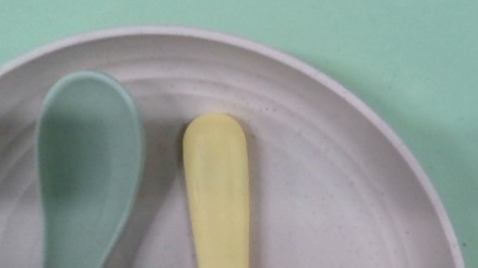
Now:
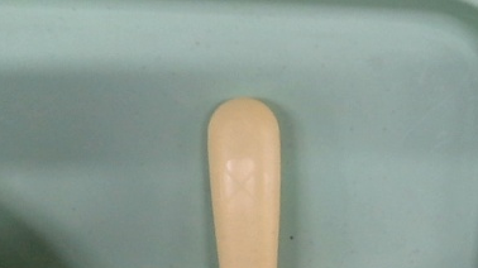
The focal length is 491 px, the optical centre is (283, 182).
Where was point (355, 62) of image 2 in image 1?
out of view
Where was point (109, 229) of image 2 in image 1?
out of view
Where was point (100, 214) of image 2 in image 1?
out of view
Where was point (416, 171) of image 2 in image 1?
out of view
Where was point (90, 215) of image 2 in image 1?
out of view
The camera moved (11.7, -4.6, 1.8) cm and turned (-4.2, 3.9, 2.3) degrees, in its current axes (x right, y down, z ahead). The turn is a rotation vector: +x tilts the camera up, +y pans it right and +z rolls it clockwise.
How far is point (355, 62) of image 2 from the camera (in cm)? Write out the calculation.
In image 1: out of view, so can't triangulate
Depth by eye ~ 14.7 cm
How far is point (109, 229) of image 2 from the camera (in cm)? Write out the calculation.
In image 1: out of view, so can't triangulate
Depth by eye ~ 15.3 cm
